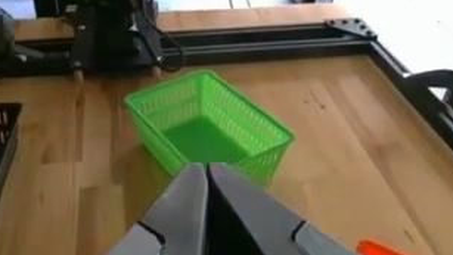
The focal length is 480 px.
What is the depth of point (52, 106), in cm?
59.2
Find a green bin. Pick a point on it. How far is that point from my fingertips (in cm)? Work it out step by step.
Where the fingertips would meet: at (212, 176), depth ≈ 10.9 cm
Green bin: at (201, 121), depth ≈ 55.7 cm
Ahead = object depth − fingertip depth = 55.7 − 10.9 = 44.8 cm
Right of the fingertips ≈ 3.0 cm
Down from the fingertips ≈ 1.2 cm
Distance = √(ahead² + right² + down²) = √(44.8² + 3.0² + 1.2²) = 44.9 cm
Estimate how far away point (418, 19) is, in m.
2.735
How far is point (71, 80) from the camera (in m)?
0.639
